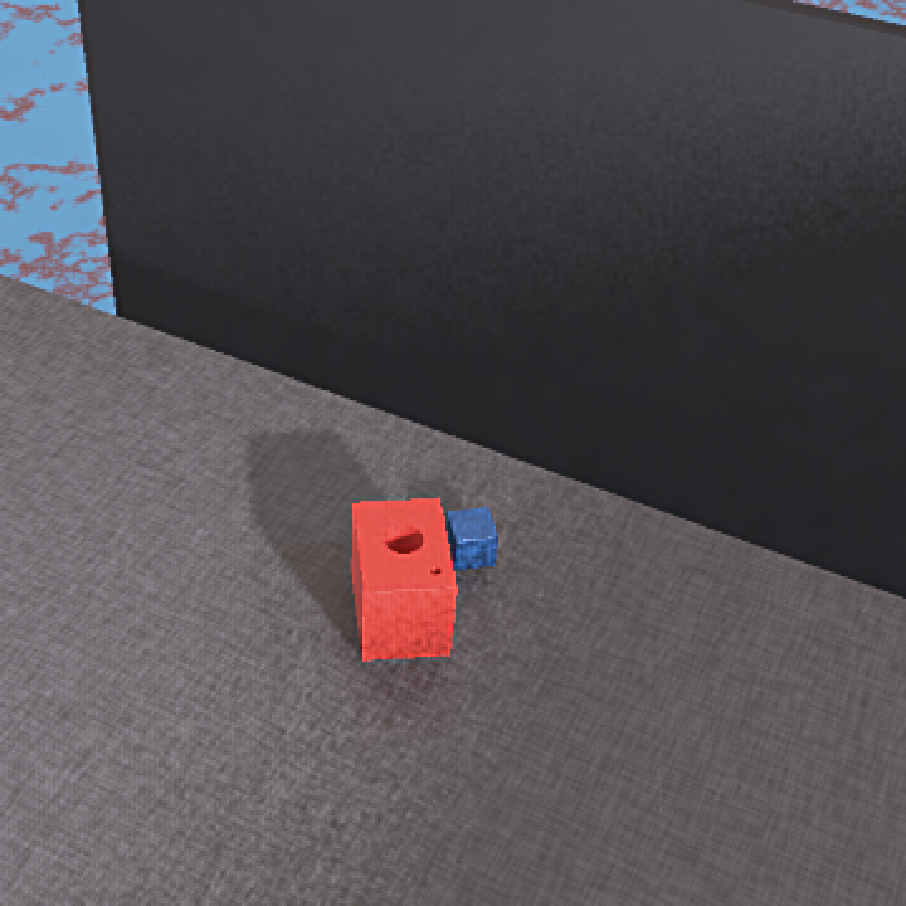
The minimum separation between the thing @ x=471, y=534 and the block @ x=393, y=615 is 12 mm.
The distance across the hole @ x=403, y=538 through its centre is 26 mm.
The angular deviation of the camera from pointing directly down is 47°.
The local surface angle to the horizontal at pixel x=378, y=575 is 0°.
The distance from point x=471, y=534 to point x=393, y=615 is 101 mm.
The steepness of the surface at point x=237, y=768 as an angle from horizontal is 0°.
